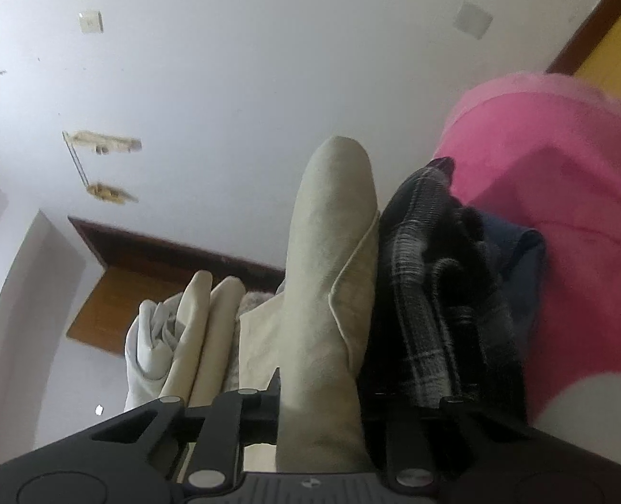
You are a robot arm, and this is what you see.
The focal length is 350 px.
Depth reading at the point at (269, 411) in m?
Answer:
Somewhere near 0.09m.
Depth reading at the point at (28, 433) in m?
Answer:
Somewhere near 1.80m.
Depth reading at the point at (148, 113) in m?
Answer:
Somewhere near 1.16m.
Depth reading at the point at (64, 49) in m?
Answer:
Somewhere near 0.89m.
